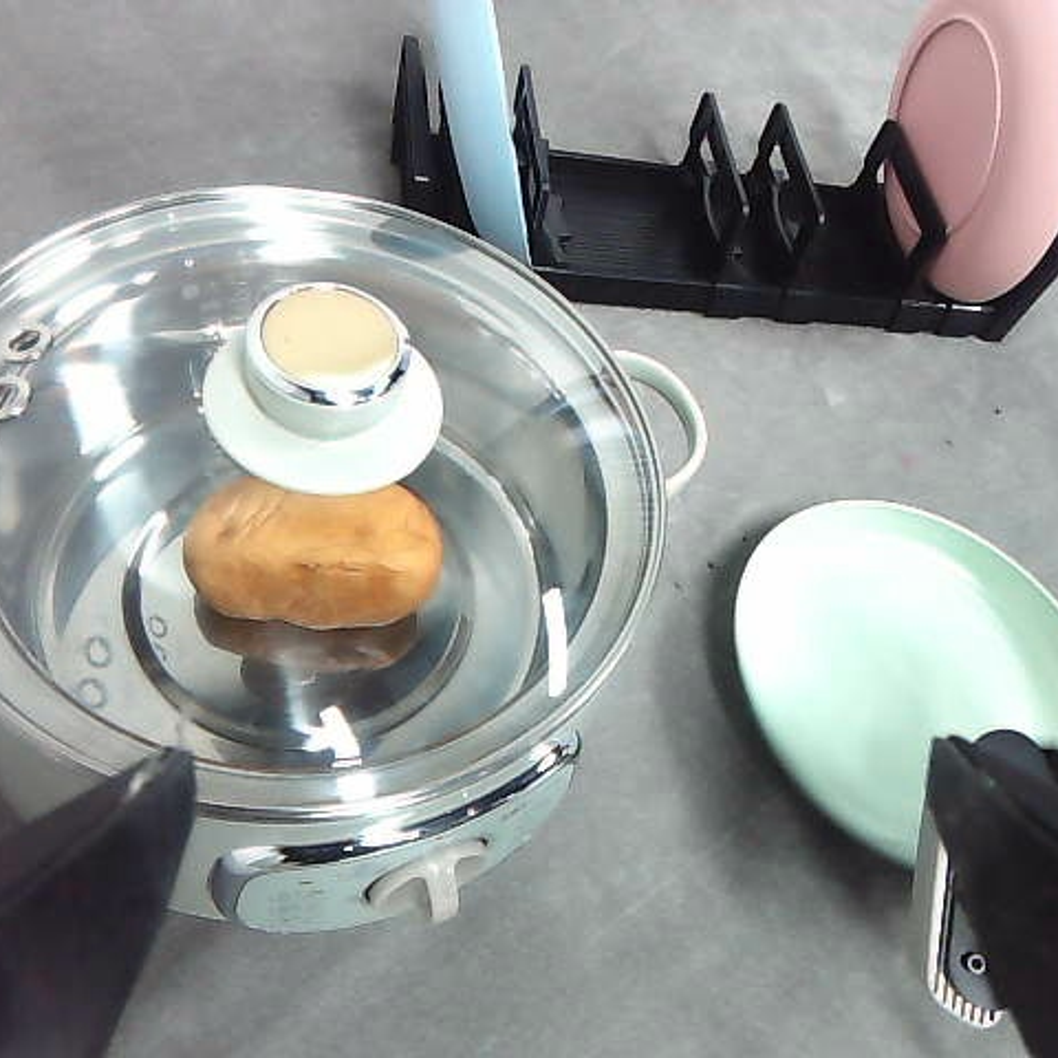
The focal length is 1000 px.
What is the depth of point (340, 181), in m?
0.610
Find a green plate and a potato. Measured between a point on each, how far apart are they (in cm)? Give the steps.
Green plate: at (893, 633), depth ≈ 52.7 cm
Potato: at (272, 552), depth ≈ 35.8 cm
Gap in the image plane ≈ 27.9 cm
Depth gap = 52.7 − 35.8 = 16.9 cm
Total distance = √(gap in the image plane² + depth gap²) = √(27.9² + 16.9²) = 32.6 cm
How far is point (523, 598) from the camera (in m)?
0.439
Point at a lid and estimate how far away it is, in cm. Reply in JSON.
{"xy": [56, 457], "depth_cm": 35.9}
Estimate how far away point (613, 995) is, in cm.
39.8
